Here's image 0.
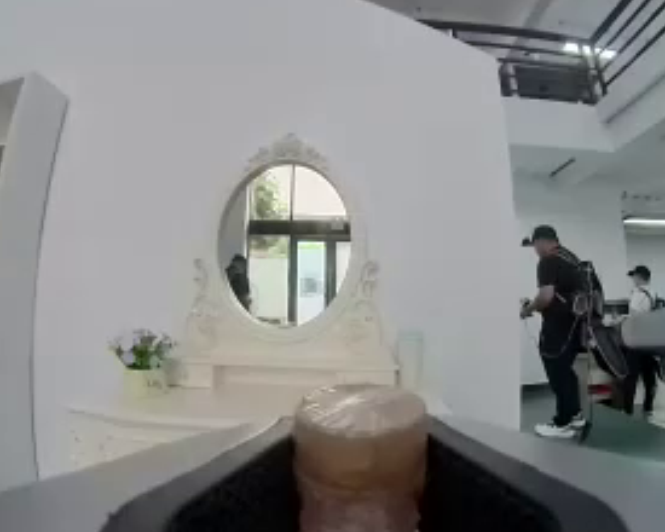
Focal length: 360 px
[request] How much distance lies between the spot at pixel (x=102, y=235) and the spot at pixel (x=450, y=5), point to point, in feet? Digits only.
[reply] 18.9
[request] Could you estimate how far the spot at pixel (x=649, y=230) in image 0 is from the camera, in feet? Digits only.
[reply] 12.9
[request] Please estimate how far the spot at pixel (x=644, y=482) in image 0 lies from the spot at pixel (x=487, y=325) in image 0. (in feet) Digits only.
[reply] 4.0
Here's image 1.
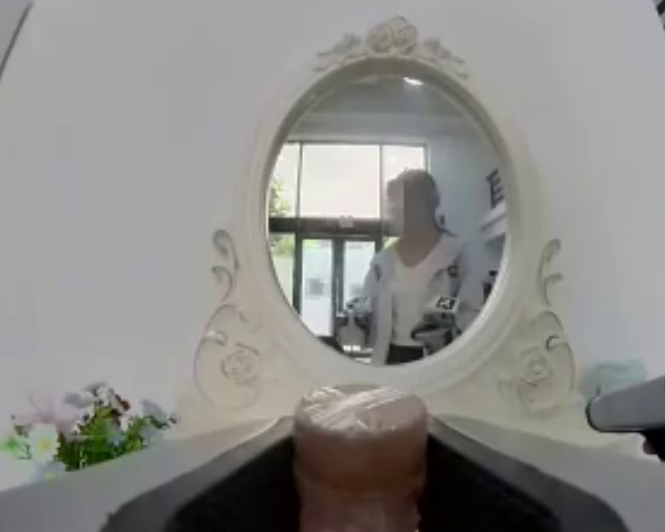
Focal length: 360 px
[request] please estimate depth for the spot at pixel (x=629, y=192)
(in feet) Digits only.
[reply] 2.0
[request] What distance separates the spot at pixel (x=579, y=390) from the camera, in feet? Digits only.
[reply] 1.8
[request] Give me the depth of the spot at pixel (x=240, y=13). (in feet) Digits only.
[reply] 2.3
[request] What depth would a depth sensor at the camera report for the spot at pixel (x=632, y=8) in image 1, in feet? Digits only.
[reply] 2.2
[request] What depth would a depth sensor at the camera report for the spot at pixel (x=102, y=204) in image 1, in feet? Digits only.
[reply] 2.2
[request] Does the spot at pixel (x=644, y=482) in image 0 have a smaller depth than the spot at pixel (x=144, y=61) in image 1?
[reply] Yes.
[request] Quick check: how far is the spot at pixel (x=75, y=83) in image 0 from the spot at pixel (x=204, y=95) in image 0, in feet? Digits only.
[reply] 2.3
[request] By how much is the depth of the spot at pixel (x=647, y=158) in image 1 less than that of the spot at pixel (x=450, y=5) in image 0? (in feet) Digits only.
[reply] 13.2
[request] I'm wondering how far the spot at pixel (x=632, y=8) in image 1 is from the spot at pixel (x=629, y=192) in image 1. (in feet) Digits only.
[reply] 2.0
